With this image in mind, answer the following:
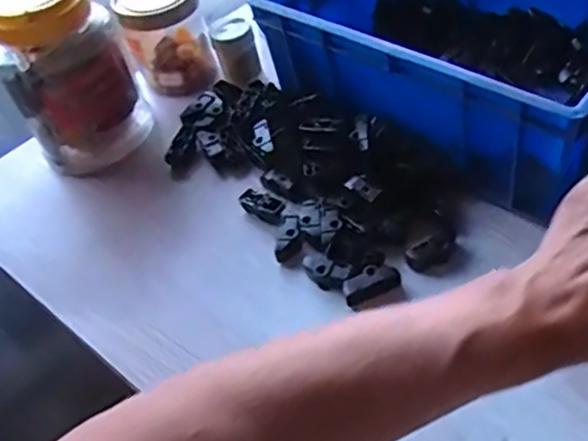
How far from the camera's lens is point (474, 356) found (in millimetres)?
301

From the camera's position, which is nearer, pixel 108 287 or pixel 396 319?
pixel 396 319

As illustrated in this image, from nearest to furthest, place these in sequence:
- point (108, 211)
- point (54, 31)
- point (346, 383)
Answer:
point (346, 383)
point (54, 31)
point (108, 211)

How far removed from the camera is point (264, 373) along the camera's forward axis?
298 mm

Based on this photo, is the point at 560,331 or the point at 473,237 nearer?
the point at 560,331

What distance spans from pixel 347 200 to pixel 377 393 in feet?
0.860

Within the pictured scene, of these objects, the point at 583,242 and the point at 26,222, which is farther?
the point at 26,222

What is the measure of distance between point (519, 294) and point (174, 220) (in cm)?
38.5

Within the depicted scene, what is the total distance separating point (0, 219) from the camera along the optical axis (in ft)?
2.025

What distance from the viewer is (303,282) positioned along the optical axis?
522 millimetres

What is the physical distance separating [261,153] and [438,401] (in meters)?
0.352

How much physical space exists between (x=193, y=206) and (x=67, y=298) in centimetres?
13.8

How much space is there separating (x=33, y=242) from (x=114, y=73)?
0.572ft

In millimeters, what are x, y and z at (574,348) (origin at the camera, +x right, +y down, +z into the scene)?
(142, 65, 301)

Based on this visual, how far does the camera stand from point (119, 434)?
288 mm

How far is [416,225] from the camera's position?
524mm

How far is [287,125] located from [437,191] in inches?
6.33

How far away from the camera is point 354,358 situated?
30.0 cm

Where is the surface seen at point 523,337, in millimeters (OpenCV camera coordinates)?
(114, 59, 300)

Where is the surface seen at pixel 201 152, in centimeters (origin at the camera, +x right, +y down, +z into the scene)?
(-9.1, -6.8, 63.9)

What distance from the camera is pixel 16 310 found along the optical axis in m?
1.155

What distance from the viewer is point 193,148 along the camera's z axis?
0.643m

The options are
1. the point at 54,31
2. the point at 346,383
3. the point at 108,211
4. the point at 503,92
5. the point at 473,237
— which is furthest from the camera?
the point at 108,211
